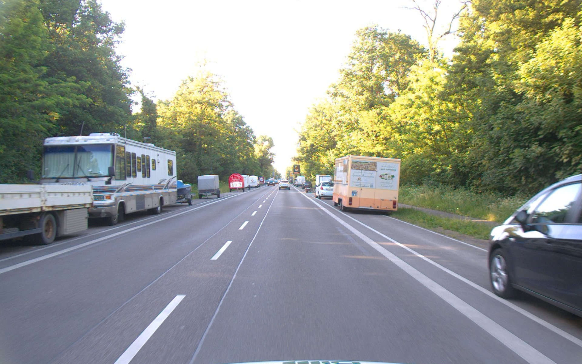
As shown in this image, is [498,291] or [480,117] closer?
[498,291]

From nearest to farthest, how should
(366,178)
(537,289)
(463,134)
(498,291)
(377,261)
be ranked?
(537,289), (498,291), (377,261), (366,178), (463,134)

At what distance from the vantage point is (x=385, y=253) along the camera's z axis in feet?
34.3

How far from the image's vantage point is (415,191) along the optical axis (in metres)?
35.2

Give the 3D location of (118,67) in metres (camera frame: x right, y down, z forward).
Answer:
(-16.16, -9.74, 44.71)

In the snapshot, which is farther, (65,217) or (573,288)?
(65,217)

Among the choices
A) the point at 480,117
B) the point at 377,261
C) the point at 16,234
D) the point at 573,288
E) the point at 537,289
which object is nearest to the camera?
the point at 573,288

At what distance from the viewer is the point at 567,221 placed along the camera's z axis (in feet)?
17.7

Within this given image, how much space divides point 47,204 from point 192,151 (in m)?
68.9

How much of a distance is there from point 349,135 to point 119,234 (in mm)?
50802

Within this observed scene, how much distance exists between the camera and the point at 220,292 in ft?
21.9

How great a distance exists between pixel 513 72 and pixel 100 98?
3102cm

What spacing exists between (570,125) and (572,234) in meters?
13.1

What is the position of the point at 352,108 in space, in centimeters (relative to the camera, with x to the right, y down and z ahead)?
(722, -862, 6252)

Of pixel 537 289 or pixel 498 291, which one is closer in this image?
pixel 537 289

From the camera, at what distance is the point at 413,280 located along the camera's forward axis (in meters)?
7.73

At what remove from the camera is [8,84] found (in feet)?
64.3

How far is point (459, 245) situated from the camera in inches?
476

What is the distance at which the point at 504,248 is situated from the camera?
22.2ft

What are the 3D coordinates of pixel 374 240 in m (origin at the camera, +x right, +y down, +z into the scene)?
(2.05, 1.53, 12.71)

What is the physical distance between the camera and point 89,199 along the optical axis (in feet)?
47.9

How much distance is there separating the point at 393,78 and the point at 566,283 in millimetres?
65148

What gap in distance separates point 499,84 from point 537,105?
3.02 meters
